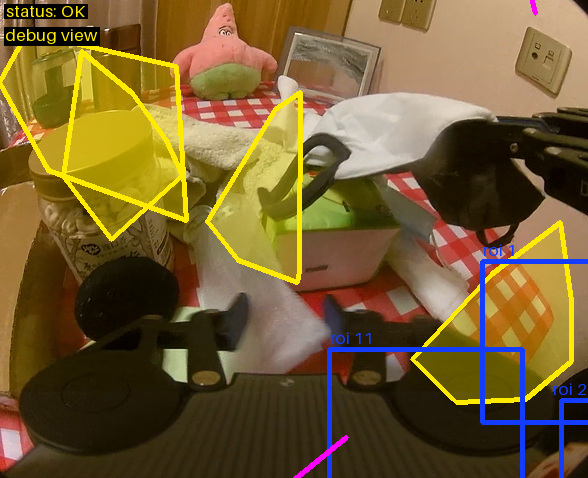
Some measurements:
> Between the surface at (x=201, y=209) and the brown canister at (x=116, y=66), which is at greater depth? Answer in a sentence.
Of the surface at (x=201, y=209) and the brown canister at (x=116, y=66), the more distant from the viewpoint is the brown canister at (x=116, y=66).
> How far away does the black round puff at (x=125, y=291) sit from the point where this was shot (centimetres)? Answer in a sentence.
Looking through the camera, the black round puff at (x=125, y=291) is about 15.3 cm away.
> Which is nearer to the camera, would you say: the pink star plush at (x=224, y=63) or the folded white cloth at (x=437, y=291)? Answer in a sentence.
Looking at the pink star plush at (x=224, y=63) and the folded white cloth at (x=437, y=291), the camera sits closer to the folded white cloth.
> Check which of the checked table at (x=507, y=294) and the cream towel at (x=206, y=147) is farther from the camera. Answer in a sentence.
Looking at the checked table at (x=507, y=294) and the cream towel at (x=206, y=147), the one further back is the checked table.
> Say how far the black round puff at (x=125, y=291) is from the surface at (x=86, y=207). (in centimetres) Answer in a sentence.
The real-world distance between the black round puff at (x=125, y=291) and the surface at (x=86, y=207) is approximately 6.0 cm.
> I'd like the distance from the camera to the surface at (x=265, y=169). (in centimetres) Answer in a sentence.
From the look of it, the surface at (x=265, y=169) is 20.5 cm from the camera.
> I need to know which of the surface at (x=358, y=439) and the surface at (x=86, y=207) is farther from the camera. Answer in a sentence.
Between the surface at (x=358, y=439) and the surface at (x=86, y=207), the object deeper in the scene is the surface at (x=86, y=207).
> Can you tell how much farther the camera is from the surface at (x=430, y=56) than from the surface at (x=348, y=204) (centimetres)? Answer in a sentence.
Relative to the surface at (x=348, y=204), the surface at (x=430, y=56) is further back by 20.5 cm.
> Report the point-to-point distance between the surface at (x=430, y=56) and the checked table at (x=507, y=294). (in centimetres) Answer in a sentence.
Measured in 3D, the distance from the surface at (x=430, y=56) to the checked table at (x=507, y=294) is 44.5 cm.
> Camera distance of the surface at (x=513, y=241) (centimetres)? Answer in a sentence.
The surface at (x=513, y=241) appears at a camera distance of 32.2 cm.
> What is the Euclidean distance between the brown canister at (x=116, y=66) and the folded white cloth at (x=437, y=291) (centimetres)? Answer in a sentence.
The real-world distance between the brown canister at (x=116, y=66) and the folded white cloth at (x=437, y=291) is approximately 62.5 cm.
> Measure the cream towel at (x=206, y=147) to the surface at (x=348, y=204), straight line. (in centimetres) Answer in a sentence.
The estimated distance from the surface at (x=348, y=204) to the cream towel at (x=206, y=147) is 13.1 cm.
